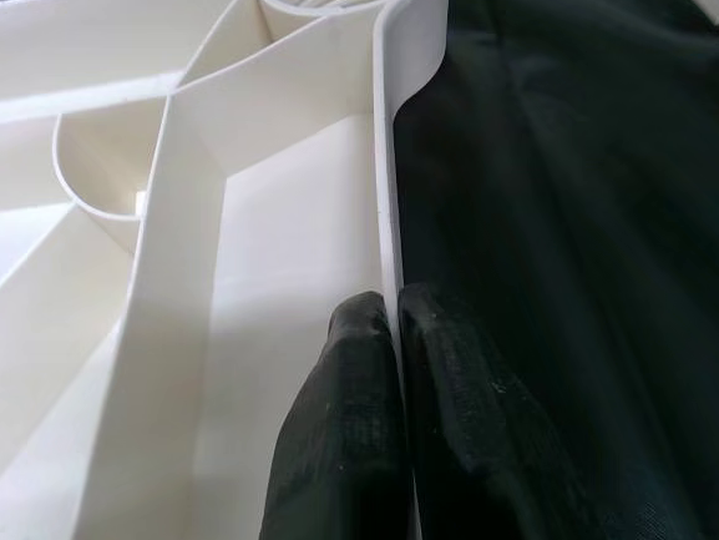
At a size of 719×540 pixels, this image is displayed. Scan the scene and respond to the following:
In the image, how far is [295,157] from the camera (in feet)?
0.575

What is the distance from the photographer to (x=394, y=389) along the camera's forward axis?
0.068 metres

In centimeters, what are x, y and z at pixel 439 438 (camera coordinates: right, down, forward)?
(1.0, 2.0, 6.2)

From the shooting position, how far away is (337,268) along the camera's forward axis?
146 mm

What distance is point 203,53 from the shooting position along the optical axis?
0.182 metres

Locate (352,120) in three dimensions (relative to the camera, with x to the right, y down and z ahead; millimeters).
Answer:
(-2, -51, 173)

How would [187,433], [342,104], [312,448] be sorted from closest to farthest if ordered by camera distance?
[312,448] < [187,433] < [342,104]

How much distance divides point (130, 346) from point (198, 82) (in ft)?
0.290

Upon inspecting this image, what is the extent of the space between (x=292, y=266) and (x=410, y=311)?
0.080 m

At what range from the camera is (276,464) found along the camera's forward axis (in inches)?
2.59

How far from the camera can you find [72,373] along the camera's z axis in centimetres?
16.3

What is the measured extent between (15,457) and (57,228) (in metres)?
0.071

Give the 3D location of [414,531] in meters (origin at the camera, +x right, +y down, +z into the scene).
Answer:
(0.007, 0.034, 0.066)

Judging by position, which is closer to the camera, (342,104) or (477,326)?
(477,326)

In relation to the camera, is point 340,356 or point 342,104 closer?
point 340,356

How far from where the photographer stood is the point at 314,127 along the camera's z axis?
17.5 centimetres

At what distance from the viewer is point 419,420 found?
6.8 cm

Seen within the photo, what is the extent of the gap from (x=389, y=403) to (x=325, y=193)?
107 mm

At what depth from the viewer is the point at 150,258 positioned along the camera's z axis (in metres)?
0.134

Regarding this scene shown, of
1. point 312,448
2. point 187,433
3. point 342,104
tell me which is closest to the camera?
point 312,448

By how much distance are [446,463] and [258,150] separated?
0.142 m

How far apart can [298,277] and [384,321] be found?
0.235 ft

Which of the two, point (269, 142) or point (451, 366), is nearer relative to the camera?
point (451, 366)
